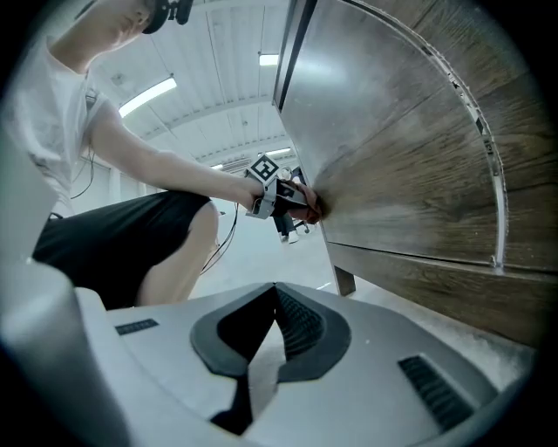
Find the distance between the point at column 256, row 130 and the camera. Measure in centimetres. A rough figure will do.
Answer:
330
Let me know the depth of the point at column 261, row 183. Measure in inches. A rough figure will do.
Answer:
12
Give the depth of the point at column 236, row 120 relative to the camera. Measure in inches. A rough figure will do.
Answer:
104
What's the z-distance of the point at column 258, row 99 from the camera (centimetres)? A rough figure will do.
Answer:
217
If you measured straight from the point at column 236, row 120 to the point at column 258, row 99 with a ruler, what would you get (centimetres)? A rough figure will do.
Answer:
76
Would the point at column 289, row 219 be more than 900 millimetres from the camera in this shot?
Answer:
Yes
